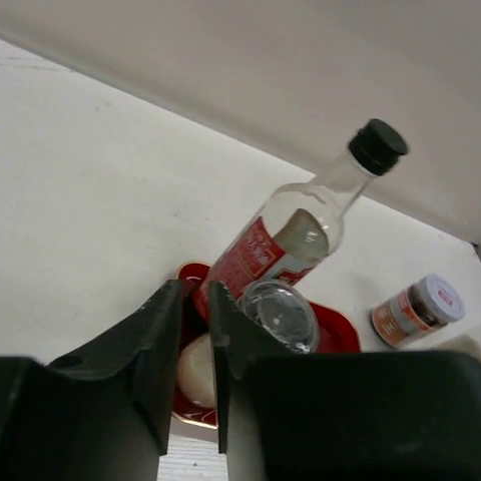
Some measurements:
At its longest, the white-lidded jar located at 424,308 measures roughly 10.7cm.
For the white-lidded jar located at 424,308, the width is 5.9cm.
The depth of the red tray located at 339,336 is 47.6cm.
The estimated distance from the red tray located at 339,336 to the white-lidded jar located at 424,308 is 10.5cm.
